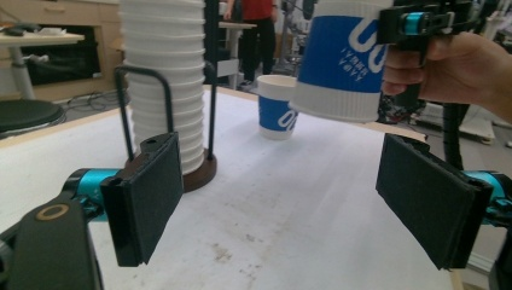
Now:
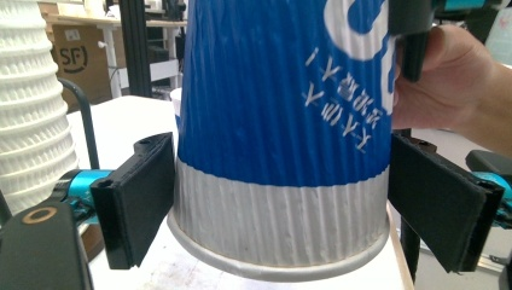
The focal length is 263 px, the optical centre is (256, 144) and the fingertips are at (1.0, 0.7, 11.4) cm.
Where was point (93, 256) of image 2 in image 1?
[207, 182]
